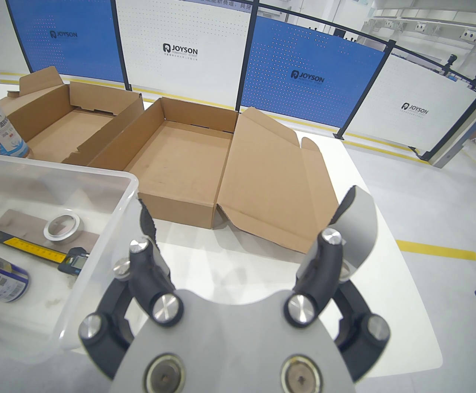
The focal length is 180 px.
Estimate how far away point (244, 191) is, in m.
0.301
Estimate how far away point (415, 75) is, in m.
1.799
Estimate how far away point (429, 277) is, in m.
1.141
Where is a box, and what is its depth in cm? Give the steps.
Pixel: (194, 161)
Endpoints: (111, 141), (335, 193)
Apparent size = sqrt((335 - 111)^2 + (193 - 141)^2) = 230 px
True size ≈ 48.4 cm
Distance from the camera = focal length * true size / apparent size = 180 * 48.4 / 230 = 37.9 cm
